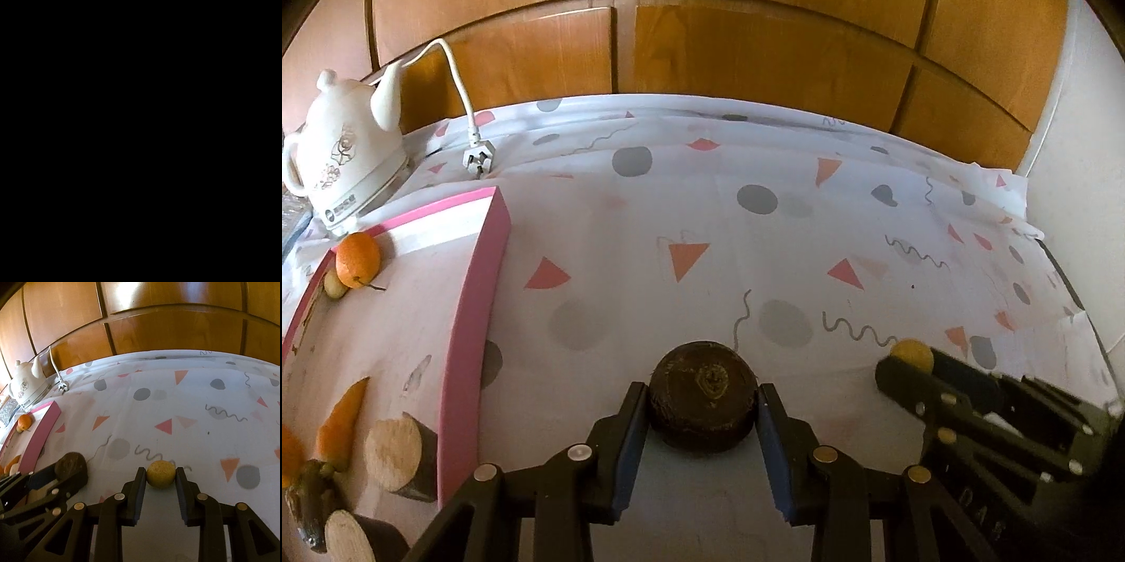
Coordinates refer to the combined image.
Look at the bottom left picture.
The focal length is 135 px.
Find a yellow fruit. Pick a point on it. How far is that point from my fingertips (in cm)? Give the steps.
Where the fingertips would meet: at (161, 472), depth ≈ 12.9 cm
Yellow fruit: at (161, 474), depth ≈ 10.9 cm
Ahead = object depth - fingertip depth = 10.9 - 12.9 = -2.0 cm
Right of the fingertips ≈ 0.0 cm
Down from the fingertips ≈ -0.4 cm
Total distance = sqrt(ahead^2 + right^2 + down^2) = sqrt((-2.0)^2 + 0.0^2 + (-0.4)^2) = 2.0 cm
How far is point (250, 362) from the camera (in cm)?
27.0
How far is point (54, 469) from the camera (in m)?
0.118
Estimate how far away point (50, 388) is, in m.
0.355
